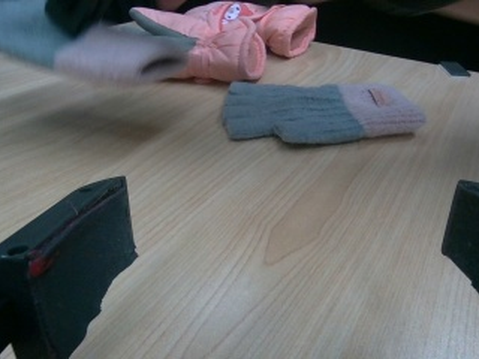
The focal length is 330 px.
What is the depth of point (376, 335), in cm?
13.0
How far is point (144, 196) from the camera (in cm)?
19.8
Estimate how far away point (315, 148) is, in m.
0.243
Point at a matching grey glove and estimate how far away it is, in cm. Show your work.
Location: (315, 112)
Opposite edges: (222, 113), (424, 115)
Apparent span = √((424 - 222)² + (115 - 113)²) = 202 px
Actual span ≈ 16.5 cm
Distance = focal length · actual span / apparent span = 330 · 16.5 / 202 = 27.0 cm
